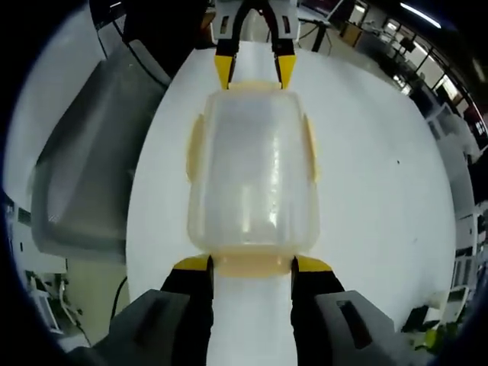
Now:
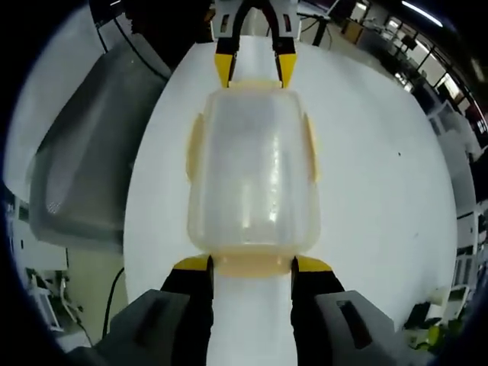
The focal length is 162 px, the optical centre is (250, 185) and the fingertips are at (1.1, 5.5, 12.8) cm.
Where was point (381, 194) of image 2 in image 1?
[379, 199]
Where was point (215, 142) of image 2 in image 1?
[215, 143]
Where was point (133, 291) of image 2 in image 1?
[135, 294]
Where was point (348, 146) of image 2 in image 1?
[346, 153]
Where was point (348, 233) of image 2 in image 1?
[346, 239]
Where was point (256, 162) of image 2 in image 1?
[256, 163]
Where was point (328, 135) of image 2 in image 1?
[327, 142]
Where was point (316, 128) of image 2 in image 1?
[315, 130]
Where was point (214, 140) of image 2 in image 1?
[214, 141]
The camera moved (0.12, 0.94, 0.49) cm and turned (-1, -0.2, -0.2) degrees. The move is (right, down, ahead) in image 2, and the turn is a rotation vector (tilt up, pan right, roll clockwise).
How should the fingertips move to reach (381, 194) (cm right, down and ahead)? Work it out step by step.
Same point in image 1: (379, 199)
Lens distortion: too large to triangulate
Estimated depth ≈ 23.5 cm
Right of the camera ≈ 25.1 cm
Down from the camera ≈ 1.6 cm
Offset = (right, down, depth) − fingertips = (25.1, 1.6, 23.5) − (1.1, 5.5, 12.8) = (24.0, -3.9, 10.7) cm
Between the fingers? no
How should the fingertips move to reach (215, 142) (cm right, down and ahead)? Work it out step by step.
Same point in image 1: (215, 143)
Lens distortion: small
Without the rotation = (215, 143) rotated by (1, 0.2, 0.2) degrees = (216, 140)
Parallax in y = 140 − 142 = -2 px, too small to triangulate
Estimated depth ≈ 20.7 cm
Right of the camera ≈ -4.7 cm
Down from the camera ≈ -5.7 cm
Offset = (right, down, depth) − fingertips = (-4.7, -5.7, 20.7) − (1.1, 5.5, 12.8) = (-5.8, -11.2, 7.9) cm
Between the fingers? no
